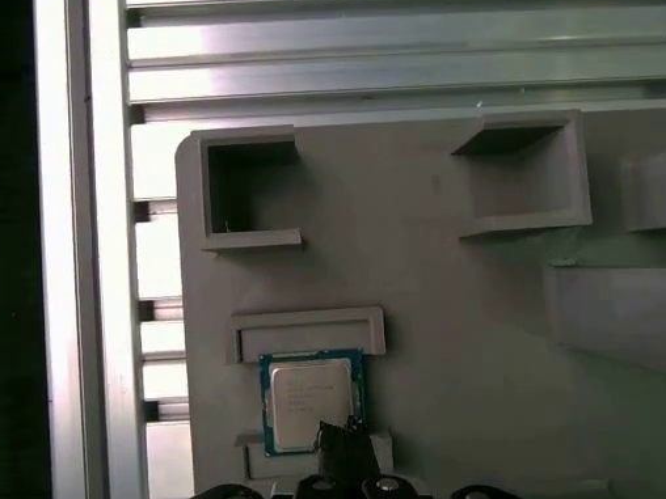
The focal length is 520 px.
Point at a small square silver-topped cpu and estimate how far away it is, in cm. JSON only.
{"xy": [307, 390], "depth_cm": 18.6}
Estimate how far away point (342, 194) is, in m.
0.203
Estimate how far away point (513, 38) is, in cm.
21.5
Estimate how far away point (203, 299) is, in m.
0.201
